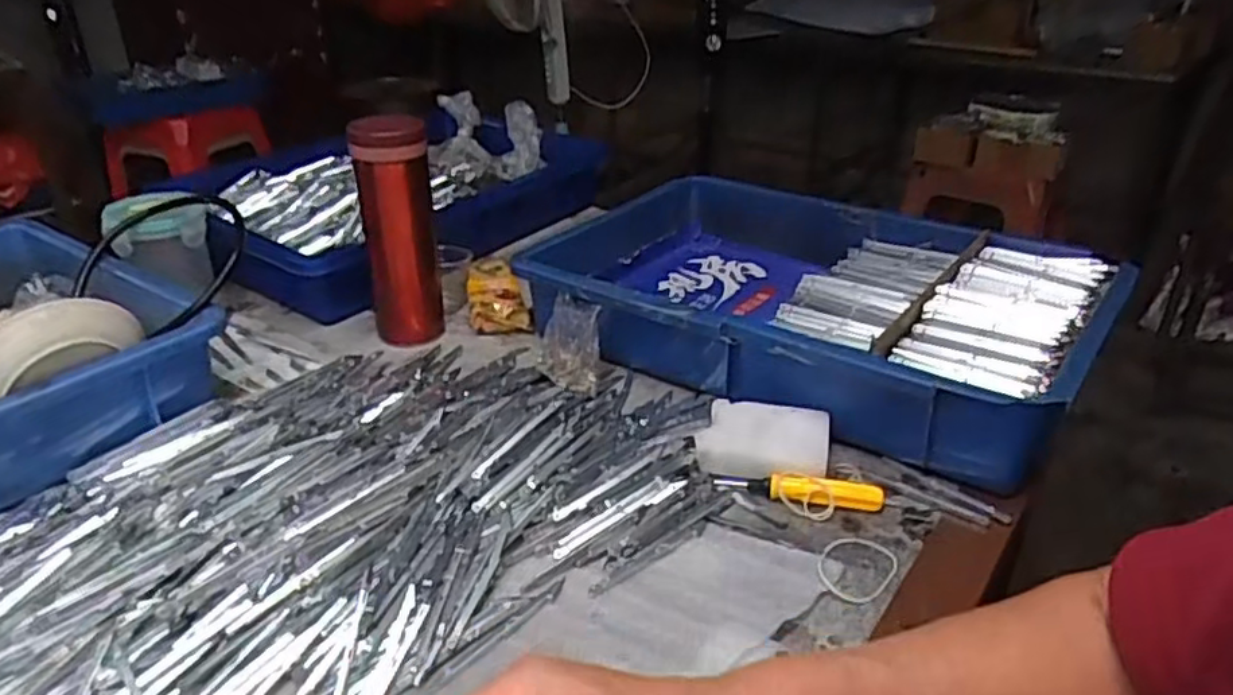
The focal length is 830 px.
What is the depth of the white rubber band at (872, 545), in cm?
47.6
